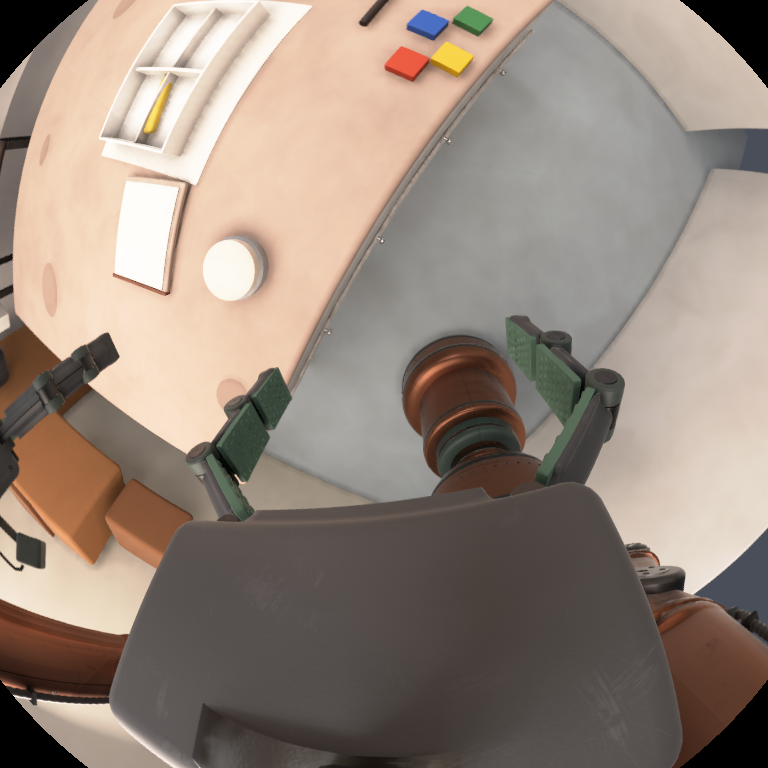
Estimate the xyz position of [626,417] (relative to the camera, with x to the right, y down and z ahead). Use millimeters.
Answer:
(1075, 148, 977)

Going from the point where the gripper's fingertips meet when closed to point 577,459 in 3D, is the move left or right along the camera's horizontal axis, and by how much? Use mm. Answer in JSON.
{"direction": "right", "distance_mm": 50}

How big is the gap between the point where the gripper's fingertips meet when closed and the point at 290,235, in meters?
0.358

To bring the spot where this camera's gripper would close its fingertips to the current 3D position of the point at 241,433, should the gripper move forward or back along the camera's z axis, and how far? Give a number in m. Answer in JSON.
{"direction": "back", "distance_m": 0.043}

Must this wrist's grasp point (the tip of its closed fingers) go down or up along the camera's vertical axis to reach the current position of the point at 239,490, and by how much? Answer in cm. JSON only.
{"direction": "down", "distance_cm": 6.0}

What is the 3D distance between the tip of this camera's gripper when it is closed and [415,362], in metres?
1.070

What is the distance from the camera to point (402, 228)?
1035mm

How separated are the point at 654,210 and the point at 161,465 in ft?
9.420

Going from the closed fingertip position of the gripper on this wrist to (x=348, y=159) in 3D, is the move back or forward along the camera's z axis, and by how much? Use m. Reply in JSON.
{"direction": "forward", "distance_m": 0.174}

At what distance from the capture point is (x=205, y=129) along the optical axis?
29.3 cm

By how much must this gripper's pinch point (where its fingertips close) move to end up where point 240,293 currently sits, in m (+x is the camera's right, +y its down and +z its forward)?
(-0.231, -0.129, 0.239)

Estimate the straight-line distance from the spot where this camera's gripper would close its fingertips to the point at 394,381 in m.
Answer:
1.218

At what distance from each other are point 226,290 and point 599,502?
49.5cm

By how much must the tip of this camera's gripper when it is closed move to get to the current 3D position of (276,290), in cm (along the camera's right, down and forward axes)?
(-18.5, -14.3, 28.3)

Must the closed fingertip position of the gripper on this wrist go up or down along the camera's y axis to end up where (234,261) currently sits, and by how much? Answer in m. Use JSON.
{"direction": "up", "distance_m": 0.173}

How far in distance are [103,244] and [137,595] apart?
1.265 metres

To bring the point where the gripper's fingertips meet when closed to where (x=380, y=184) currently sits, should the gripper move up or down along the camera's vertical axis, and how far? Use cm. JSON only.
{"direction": "up", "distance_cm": 28.2}

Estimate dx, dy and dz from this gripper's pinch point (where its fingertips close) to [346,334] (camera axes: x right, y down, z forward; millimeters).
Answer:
(-170, -205, 1105)

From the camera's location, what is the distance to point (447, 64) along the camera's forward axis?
0.235 metres

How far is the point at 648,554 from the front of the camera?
30.4 centimetres
